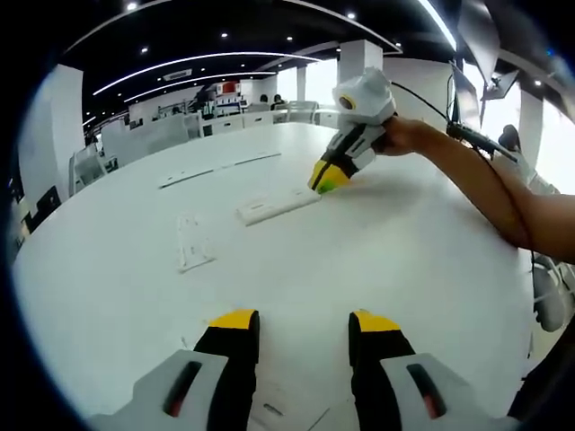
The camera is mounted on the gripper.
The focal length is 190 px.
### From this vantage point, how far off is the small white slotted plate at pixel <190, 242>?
Close to 17.9 cm.

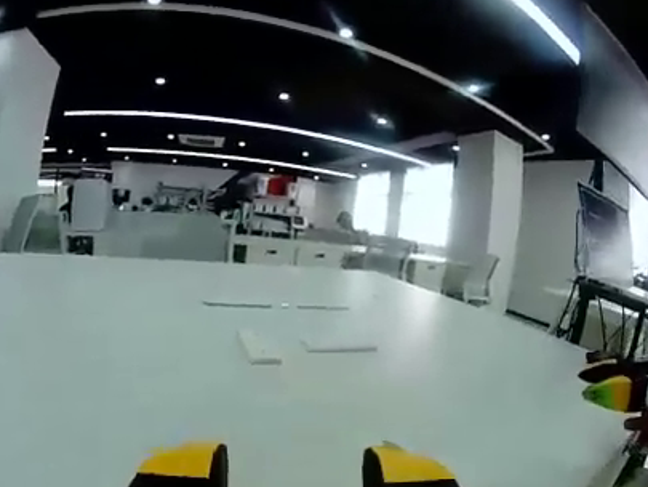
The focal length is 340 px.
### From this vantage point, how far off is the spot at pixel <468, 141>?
Close to 445.9 cm.

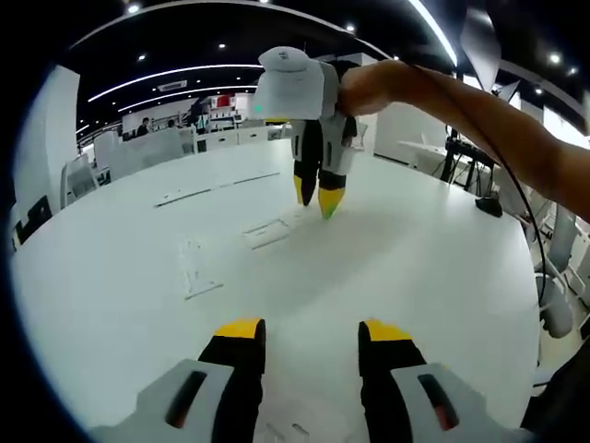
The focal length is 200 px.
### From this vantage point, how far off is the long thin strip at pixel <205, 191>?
Close to 34.6 cm.

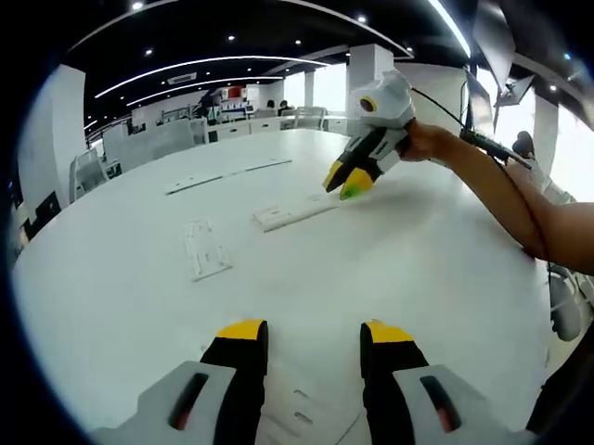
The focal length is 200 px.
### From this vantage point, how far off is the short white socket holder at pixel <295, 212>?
Close to 24.1 cm.

